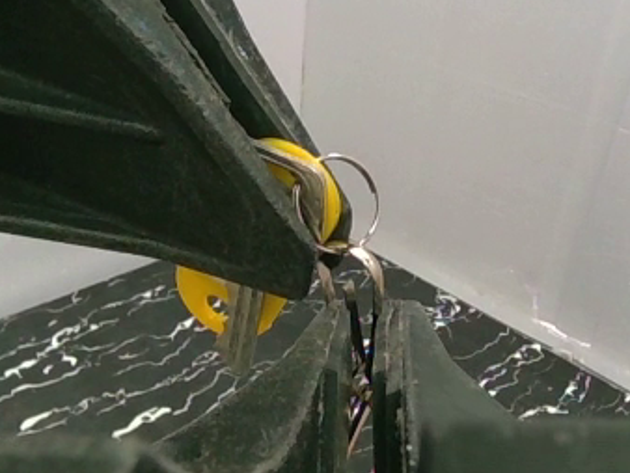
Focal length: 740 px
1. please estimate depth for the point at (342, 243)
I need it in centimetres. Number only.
13.6
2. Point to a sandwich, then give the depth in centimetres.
not in frame
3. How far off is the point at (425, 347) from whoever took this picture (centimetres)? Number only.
10.9
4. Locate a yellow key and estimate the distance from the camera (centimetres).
(301, 175), 12.8 centimeters
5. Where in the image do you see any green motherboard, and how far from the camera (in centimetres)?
not found
